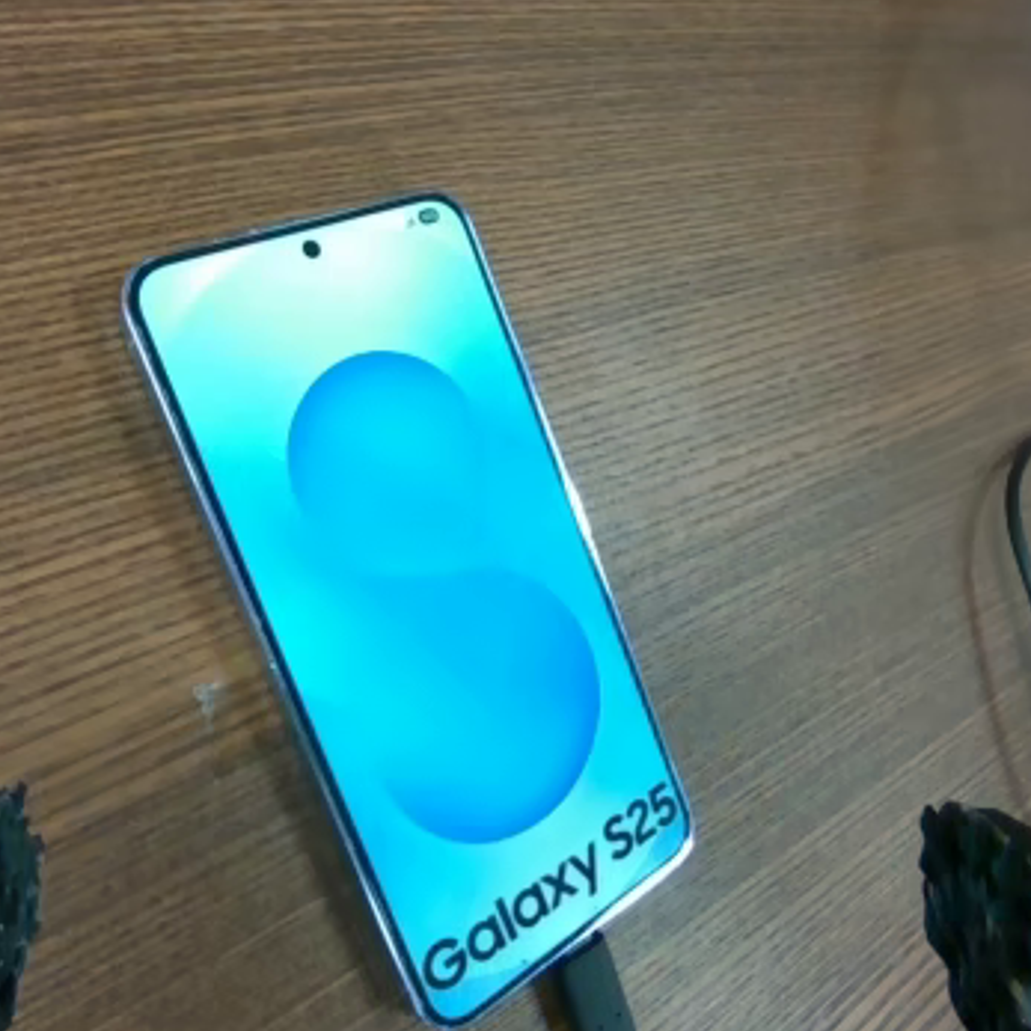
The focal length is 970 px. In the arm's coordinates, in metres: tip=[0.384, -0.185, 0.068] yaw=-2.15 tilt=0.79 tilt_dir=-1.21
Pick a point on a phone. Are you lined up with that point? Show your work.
Phone: pixel (325, 343)
Spot straight below the gripper: (246, 766)
Offset right in the picture ≈ 0.008 m
Offset up in the picture ≈ 0.074 m
Picture right, in the arm's axes = (cos(yaw), sin(yaw)) = (cos(-2.15), sin(-2.15)) = (-0.547, -0.837)
Picture up, in the arm's axes = (-sin(yaw), cos(yaw)) = (0.837, -0.547)
Move = offset right × picture right + offset up × picture up = 0.008 × (-0.547, -0.837) + 0.074 × (0.837, -0.547) = (0.058, -0.047) m
Goal = tip + move = (0.384, -0.185) + (0.058, -0.047) = (0.442, -0.232) m
Distance to move = √(0.058² + (-0.047)²) = 0.075 m
Lined up (within 0.02 m)? 0.075 ≥ 0.02, so no
